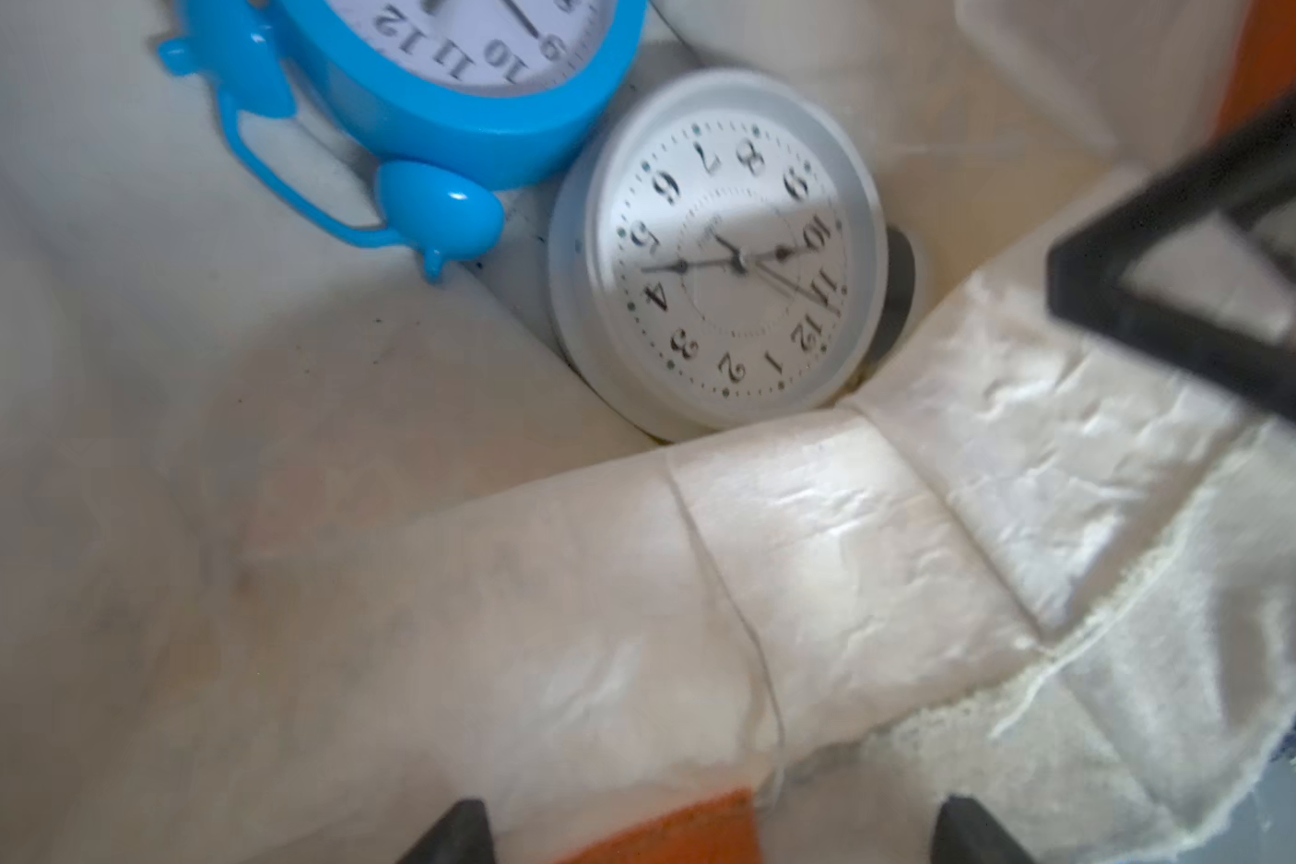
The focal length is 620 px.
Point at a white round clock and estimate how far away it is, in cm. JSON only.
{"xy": [715, 238], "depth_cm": 19.9}
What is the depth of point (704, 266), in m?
0.20
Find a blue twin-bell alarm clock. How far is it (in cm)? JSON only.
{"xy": [464, 45], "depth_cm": 17.5}
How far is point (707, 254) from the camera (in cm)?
19.9
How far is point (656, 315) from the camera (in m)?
0.20
